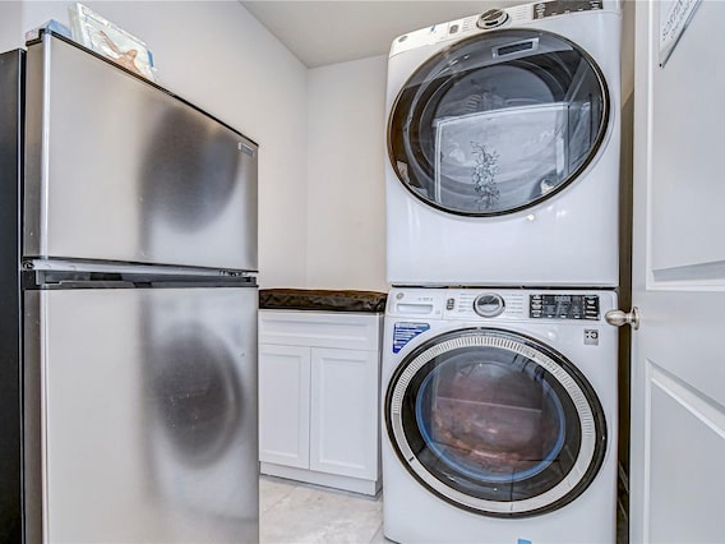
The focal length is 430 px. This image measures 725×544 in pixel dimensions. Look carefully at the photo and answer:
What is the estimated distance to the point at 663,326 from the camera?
78 centimetres

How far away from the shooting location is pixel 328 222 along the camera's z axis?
2.82 metres

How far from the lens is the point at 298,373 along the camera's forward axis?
1977 millimetres

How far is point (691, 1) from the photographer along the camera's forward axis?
2.12ft

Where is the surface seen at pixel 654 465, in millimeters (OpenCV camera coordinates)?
(573, 380, 844)

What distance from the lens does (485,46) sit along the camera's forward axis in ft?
4.78

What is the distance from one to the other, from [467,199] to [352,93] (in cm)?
161

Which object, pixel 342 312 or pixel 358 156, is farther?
pixel 358 156

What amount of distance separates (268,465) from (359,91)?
2.26 metres

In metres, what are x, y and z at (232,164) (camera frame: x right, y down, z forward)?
(-0.35, -0.29, 1.15)

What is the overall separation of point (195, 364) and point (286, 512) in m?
1.11

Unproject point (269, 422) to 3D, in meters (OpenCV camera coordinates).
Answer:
(-0.44, 0.71, 2.03)

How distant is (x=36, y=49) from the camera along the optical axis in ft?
2.27

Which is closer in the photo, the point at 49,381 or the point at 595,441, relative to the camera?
the point at 49,381

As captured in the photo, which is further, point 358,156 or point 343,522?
point 358,156

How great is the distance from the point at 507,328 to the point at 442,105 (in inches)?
32.1

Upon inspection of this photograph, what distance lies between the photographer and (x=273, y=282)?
2449mm

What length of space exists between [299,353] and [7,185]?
141 cm

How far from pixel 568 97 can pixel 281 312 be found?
4.71 ft

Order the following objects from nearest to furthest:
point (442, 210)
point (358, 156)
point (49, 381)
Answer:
point (49, 381) → point (442, 210) → point (358, 156)

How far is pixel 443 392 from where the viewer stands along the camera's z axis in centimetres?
148

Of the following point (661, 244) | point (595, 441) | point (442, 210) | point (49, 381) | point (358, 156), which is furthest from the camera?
point (358, 156)

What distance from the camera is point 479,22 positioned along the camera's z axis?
1.47 meters
